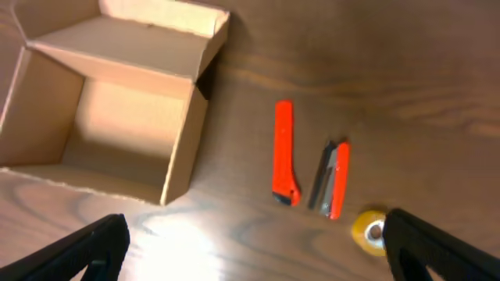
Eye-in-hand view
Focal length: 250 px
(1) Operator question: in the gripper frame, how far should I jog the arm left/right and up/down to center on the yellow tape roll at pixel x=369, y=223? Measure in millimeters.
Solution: Right 161 millimeters / down 171 millimeters.
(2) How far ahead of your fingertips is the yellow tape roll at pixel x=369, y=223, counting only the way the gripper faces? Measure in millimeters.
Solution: 189 millimeters.
